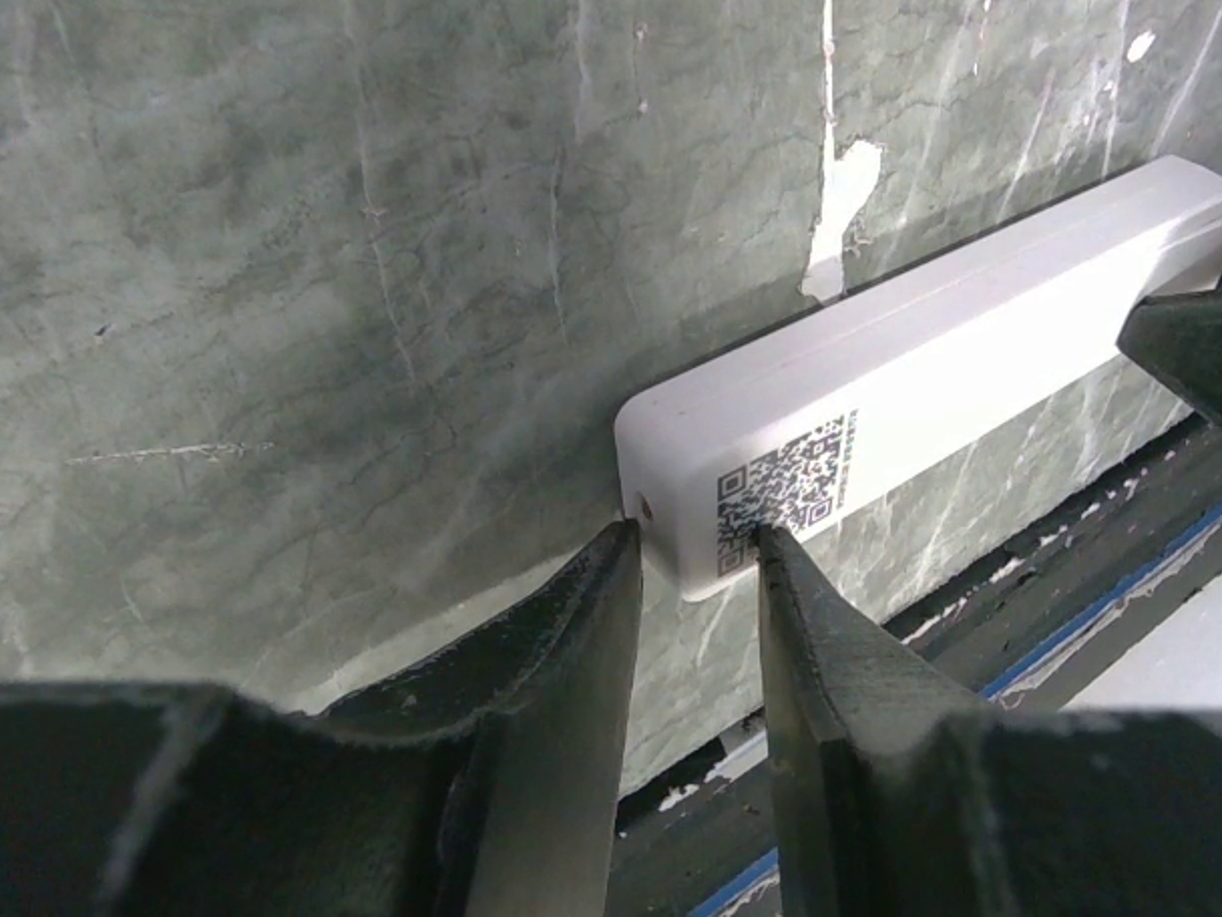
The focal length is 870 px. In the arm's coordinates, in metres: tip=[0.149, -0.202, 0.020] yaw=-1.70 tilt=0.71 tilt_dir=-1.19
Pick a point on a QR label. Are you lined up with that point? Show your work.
QR label: at (786, 489)
Spot straight below the gripper: (697, 541)
Error right in the picture ≈ 0.012 m
Error up in the picture ≈ 0.011 m
Picture right, in the arm's axes = (cos(yaw), sin(yaw)) = (cos(-1.70), sin(-1.70)) = (-0.129, -0.992)
Picture up, in the arm's axes = (-sin(yaw), cos(yaw)) = (0.992, -0.129)
Move = error right · picture right + error up · picture up = 0.012 · (-0.129, -0.992) + 0.011 · (0.992, -0.129) = (0.009, -0.013) m
Target = tip + move = (0.149, -0.202) + (0.009, -0.013) = (0.158, -0.215) m
Length of the move = √(0.009² + (-0.013)²) = 0.016 m
Lined up (within 0.02 m)? 0.016 < 0.02, so yes
